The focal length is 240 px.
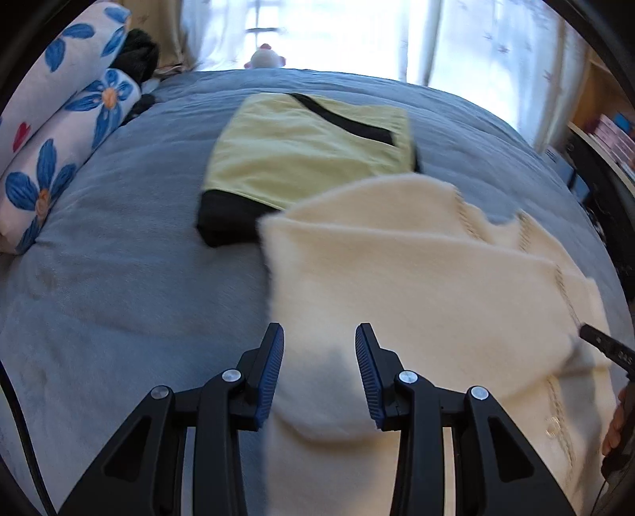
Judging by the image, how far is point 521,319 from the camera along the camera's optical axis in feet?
0.583

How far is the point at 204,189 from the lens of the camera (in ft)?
0.744

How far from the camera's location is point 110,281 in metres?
0.189

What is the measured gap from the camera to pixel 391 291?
186 millimetres

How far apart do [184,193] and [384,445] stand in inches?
13.02

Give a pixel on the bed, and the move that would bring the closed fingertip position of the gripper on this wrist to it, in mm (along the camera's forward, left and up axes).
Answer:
[119, 278], offset (62, 203, 26)

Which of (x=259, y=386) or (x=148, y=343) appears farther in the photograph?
(x=148, y=343)

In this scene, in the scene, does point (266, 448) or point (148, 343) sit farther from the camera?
point (148, 343)

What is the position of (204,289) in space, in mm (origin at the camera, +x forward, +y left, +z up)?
(201, 99, -17)

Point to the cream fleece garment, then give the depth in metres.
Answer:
(417, 286), 0.189 metres

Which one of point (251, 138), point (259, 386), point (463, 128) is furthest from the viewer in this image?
point (463, 128)

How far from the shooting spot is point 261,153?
24.7 cm

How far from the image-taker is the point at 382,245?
0.207 m

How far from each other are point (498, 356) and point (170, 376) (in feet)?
0.878

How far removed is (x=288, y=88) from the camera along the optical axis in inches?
20.10

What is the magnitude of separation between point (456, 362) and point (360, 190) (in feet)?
0.590

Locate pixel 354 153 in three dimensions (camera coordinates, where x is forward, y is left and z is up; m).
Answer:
(0.271, -0.046, 0.141)

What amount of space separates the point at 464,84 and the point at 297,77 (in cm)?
74.7

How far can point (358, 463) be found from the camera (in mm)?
118
